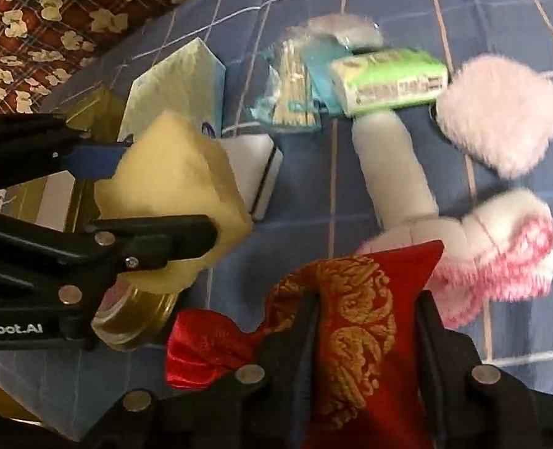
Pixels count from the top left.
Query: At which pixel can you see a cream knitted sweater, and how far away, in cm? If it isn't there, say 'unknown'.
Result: unknown
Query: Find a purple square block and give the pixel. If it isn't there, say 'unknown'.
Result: unknown
Query: Point to a white roll. If it isn't there, say 'unknown'.
Result: (390, 167)
